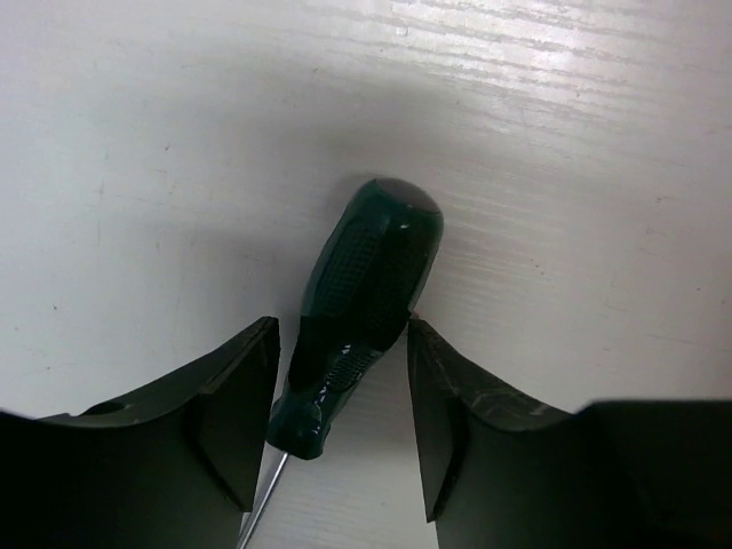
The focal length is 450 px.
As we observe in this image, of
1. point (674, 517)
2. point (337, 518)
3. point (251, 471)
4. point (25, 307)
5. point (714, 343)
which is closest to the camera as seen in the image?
point (674, 517)

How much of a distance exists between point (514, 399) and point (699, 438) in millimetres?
50

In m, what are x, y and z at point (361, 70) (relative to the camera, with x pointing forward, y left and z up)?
(0.122, -0.001, 0.057)

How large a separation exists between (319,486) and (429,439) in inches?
3.81

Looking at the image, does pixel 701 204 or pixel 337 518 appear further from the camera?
pixel 337 518

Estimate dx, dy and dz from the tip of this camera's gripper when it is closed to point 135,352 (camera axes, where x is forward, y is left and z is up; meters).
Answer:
(0.016, 0.077, -0.011)

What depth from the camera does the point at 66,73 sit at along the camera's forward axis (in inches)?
5.15

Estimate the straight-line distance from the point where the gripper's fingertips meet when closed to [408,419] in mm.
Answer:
44

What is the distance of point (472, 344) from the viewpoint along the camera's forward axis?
0.149m

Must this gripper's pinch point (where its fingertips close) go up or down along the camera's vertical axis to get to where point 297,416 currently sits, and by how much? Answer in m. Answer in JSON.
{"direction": "down", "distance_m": 0.026}

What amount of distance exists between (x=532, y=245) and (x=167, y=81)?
0.118 metres

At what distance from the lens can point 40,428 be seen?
0.042 m

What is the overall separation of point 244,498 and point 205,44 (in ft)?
0.396

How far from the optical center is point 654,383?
0.148 metres

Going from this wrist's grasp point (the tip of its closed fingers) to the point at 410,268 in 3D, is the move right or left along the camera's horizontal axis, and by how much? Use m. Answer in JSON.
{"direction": "right", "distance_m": 0.019}

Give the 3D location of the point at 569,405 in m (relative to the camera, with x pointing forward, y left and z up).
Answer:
(0.154, -0.073, -0.044)

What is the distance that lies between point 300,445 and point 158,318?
6.7cm

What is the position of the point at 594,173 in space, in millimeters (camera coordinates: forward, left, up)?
(126, -67, 30)

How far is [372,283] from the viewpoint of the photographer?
0.119 metres

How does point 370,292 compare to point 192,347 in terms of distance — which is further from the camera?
point 192,347

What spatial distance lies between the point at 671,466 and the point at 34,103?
172 millimetres

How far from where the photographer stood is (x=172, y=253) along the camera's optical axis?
0.149 metres

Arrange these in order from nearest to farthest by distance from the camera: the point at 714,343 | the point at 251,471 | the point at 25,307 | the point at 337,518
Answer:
the point at 251,471
the point at 714,343
the point at 25,307
the point at 337,518

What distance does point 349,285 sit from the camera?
120mm

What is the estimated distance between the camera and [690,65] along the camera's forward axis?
114 millimetres

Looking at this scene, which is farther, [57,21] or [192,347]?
[192,347]

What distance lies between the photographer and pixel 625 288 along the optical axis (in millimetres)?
137
